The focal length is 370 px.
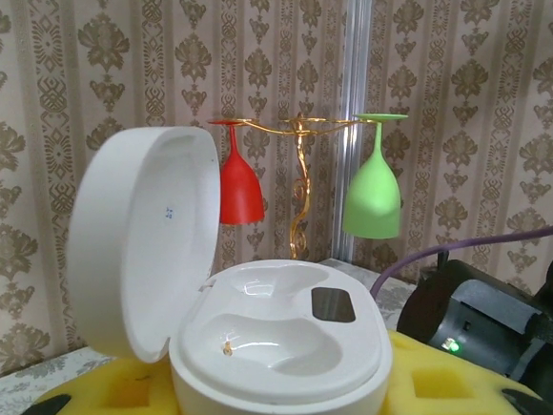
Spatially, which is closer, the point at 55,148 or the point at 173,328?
the point at 173,328

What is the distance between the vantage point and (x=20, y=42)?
448 mm

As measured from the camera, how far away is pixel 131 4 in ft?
1.734

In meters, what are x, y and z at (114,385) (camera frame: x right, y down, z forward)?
(-0.028, 0.031, 0.064)

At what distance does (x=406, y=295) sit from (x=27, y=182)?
677 millimetres

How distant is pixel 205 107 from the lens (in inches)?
25.21

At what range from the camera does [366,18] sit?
85.6cm

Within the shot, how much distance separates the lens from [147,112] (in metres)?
0.571

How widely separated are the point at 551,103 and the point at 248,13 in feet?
1.820

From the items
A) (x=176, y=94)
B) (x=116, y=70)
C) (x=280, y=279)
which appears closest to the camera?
(x=280, y=279)

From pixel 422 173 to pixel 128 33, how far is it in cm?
62.6

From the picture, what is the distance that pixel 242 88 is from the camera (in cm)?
69.0

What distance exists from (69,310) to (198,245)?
0.538 m

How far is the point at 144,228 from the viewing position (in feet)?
0.226

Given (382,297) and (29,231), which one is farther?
(382,297)

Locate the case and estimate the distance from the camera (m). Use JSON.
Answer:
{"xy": [284, 338], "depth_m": 0.062}

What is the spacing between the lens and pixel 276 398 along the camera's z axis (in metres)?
0.049

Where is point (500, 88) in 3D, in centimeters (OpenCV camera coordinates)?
(41.8, -22.3, 69.1)
